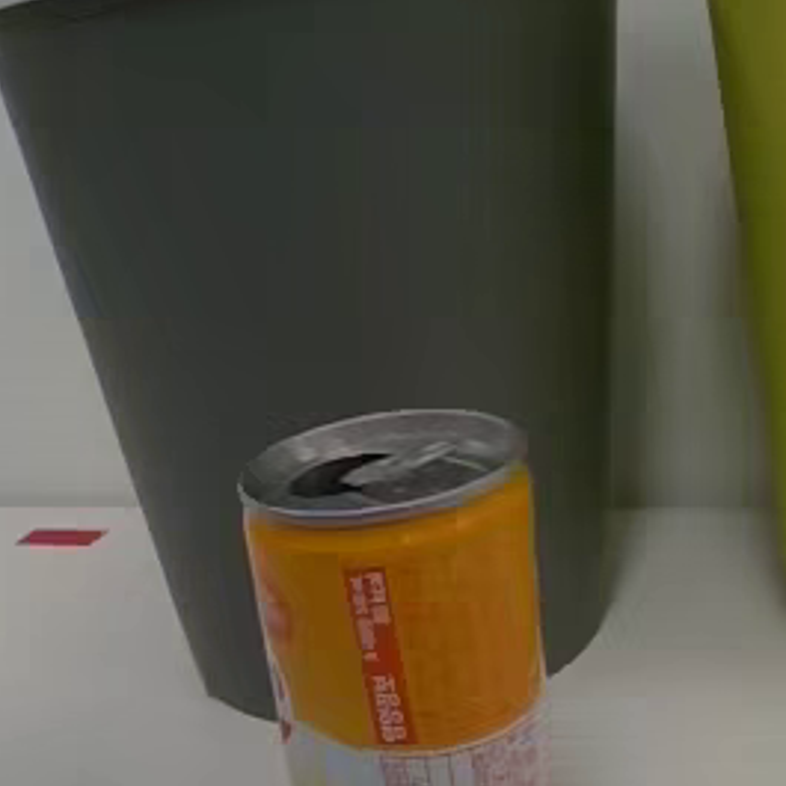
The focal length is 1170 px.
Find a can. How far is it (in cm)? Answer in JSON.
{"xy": [395, 603], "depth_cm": 19.2}
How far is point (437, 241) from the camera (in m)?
0.316
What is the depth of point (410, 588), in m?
0.190
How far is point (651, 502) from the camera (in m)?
0.520
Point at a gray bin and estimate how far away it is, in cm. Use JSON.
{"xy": [244, 206], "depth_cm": 30.6}
